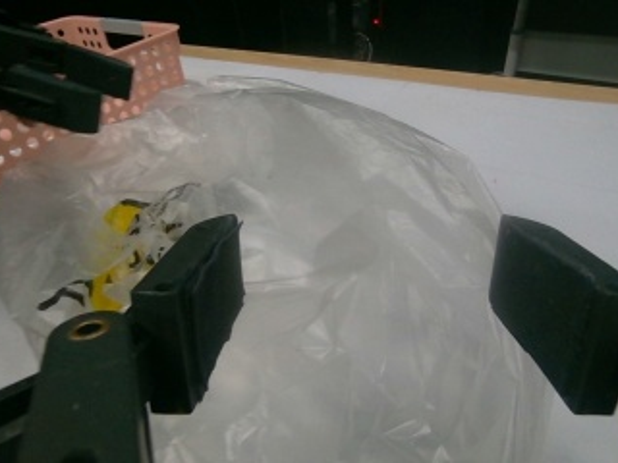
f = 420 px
Please tell me the depth of the point at x=10, y=299 as seen from the camera. Use cm. 26.2 centimeters
Please tell me the depth of the point at x=441, y=31 as seen from the camera. Use cm. 165.2 centimeters
Please tell me the depth of the point at x=421, y=338 as seen from the camera. Use cm. 21.3 centimeters
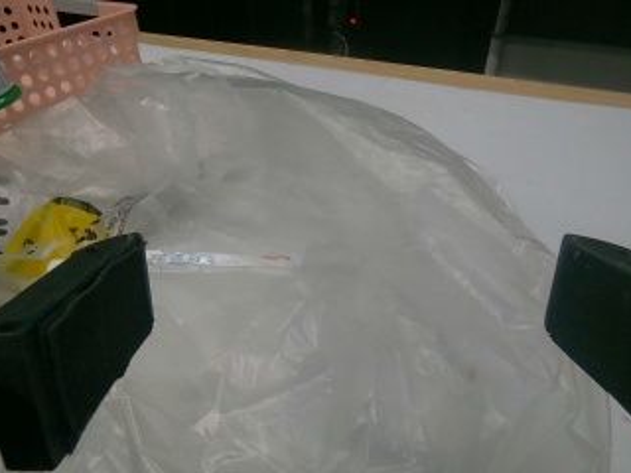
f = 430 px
Please tell me the depth of the point at x=541, y=172 as seen from the camera. Use cm. 30.3 centimeters
Please tell me the depth of the point at x=606, y=365 as seen from the camera. Use cm. 7.9 centimeters
Please tell me the depth of the point at x=419, y=225 as seen from the camera. Use cm. 25.3 centimeters
